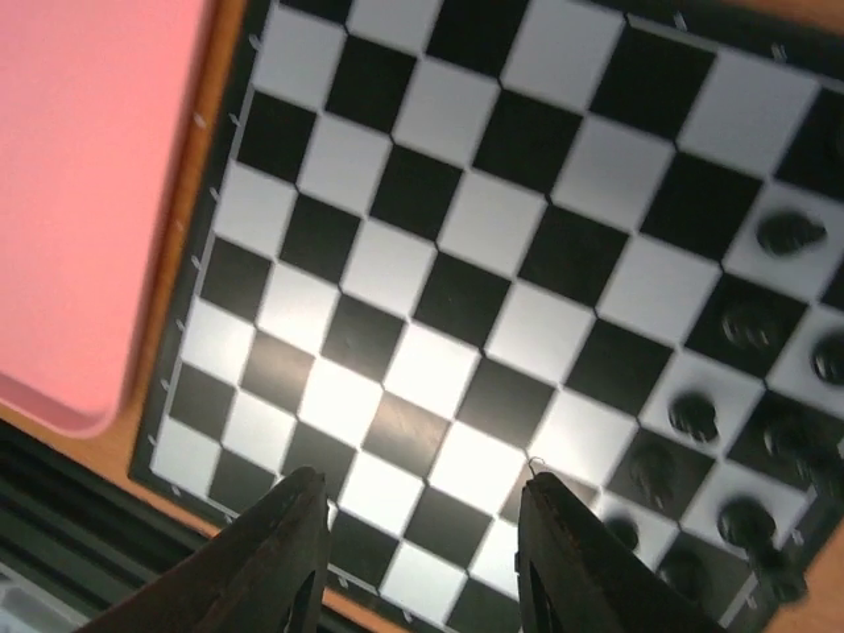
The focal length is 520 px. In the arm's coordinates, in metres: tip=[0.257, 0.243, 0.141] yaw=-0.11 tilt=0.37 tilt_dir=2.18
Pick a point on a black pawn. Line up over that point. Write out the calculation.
Black pawn: at (690, 409)
Where the gripper would land: (501, 355)
Gap right in the picture ≈ 0.068 m
Gap up in the picture ≈ -0.014 m
Picture right, in the arm's axes = (cos(yaw), sin(yaw)) = (cos(-0.11), sin(-0.11)) = (0.994, -0.110)
Picture up, in the arm's axes = (-sin(yaw), cos(yaw)) = (0.110, 0.994)
Move = gap right × picture right + gap up × picture up = 0.068 × (0.994, -0.110) + (-0.014) × (0.110, 0.994) = (0.066, -0.021) m
Goal = tip + move = (0.257, 0.243) + (0.066, -0.021) = (0.323, 0.222) m
Length of the move = √(0.066² + (-0.021)²) = 0.069 m
Lined up to begin with (within 0.02 m)? 0.069 ≥ 0.02, so no
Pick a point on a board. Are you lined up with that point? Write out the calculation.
Board: at (476, 247)
Where the gripper would land: (501, 355)
Gap right in the picture ≈ -0.011 m
Gap up in the picture ≈ 0.042 m
Picture right, in the arm's axes = (cos(yaw), sin(yaw)) = (cos(-0.11), sin(-0.11)) = (0.994, -0.110)
Picture up, in the arm's axes = (-sin(yaw), cos(yaw)) = (0.110, 0.994)
Move = gap right × picture right + gap up × picture up = -0.011 × (0.994, -0.110) + 0.042 × (0.110, 0.994) = (-0.006, 0.043) m
Goal = tip + move = (0.257, 0.243) + (-0.006, 0.043) = (0.251, 0.286) m
Length of the move = √((-0.006)² + 0.043²) = 0.043 m
Lined up (within 0.02 m)? 0.043 ≥ 0.02, so no
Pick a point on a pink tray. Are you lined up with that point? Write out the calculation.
Pink tray: at (95, 71)
Where the gripper would land: (501, 355)
Gap right in the picture ≈ -0.194 m
Gap up in the picture ≈ 0.120 m
Picture right, in the arm's axes = (cos(yaw), sin(yaw)) = (cos(-0.11), sin(-0.11)) = (0.994, -0.110)
Picture up, in the arm's axes = (-sin(yaw), cos(yaw)) = (0.110, 0.994)
Move = gap right × picture right + gap up × picture up = -0.194 × (0.994, -0.110) + 0.120 × (0.110, 0.994) = (-0.180, 0.141) m
Goal = tip + move = (0.257, 0.243) + (-0.180, 0.141) = (0.077, 0.384) m
Length of the move = √((-0.180)² + 0.141²) = 0.229 m
Lined up (within 0.02 m)? 0.229 ≥ 0.02, so no
